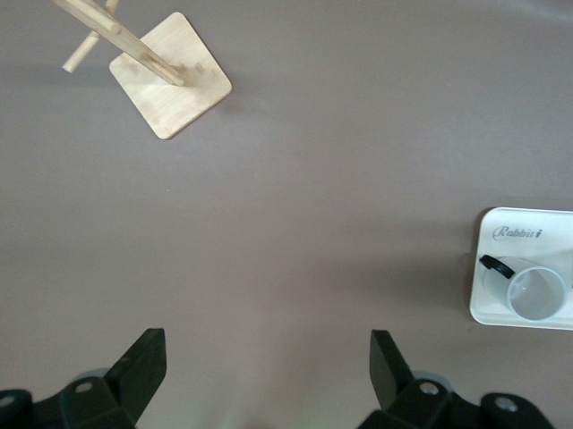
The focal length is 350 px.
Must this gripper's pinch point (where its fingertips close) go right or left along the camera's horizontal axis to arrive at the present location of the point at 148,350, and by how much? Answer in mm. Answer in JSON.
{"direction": "left", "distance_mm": 44}

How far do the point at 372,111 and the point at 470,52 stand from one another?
19.5 cm

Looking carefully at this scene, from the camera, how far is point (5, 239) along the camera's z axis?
2.146 feet

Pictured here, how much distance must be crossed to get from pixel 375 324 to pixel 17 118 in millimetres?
764

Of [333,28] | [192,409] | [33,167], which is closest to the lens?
[333,28]

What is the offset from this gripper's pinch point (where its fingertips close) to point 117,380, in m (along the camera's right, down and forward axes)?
(-0.047, -0.008, -0.050)

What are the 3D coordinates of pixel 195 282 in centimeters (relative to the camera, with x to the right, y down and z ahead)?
(-17.7, 12.2, 65.5)

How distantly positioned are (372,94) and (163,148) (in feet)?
1.268

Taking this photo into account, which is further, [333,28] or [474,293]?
[474,293]

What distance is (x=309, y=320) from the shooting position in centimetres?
65.9

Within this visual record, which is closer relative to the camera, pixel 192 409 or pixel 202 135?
pixel 202 135

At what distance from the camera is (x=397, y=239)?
63.6 cm

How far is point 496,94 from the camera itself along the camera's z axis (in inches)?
23.68

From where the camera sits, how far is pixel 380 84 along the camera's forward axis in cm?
60.5

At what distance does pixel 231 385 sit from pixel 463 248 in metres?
0.515

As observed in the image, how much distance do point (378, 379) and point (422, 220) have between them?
539 millimetres

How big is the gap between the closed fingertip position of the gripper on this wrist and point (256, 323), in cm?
52.0

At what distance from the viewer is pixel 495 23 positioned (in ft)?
1.928

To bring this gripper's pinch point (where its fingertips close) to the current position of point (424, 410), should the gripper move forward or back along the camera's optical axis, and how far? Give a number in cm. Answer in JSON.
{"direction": "back", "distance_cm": 7.0}

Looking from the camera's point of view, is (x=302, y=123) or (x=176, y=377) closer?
(x=302, y=123)

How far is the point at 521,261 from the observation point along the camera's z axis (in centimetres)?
61.1

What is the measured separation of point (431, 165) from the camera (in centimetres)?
61.9

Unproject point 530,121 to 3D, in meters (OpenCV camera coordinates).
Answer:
(0.425, -0.170, 0.605)

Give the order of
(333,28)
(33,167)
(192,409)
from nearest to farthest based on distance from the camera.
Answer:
1. (333,28)
2. (33,167)
3. (192,409)

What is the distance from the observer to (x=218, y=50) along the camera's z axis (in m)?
0.604

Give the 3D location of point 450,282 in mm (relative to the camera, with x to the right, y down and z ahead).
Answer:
(301, 121, 643)

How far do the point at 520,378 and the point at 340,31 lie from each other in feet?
2.391
